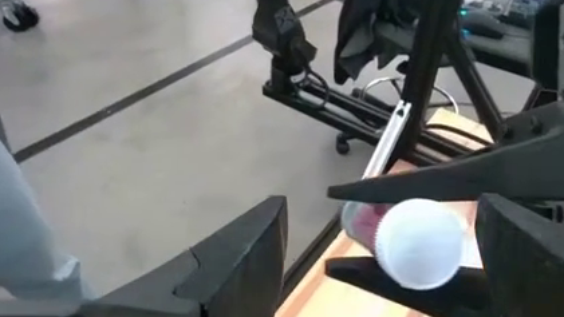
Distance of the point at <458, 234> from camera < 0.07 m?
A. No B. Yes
A
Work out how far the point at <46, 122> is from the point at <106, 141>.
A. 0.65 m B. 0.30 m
B
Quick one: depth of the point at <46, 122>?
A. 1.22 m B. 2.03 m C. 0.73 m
B
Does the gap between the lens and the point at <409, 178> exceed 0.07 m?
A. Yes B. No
A
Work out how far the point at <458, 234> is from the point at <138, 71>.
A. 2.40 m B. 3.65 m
A
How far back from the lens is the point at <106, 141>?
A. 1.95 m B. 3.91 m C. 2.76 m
A
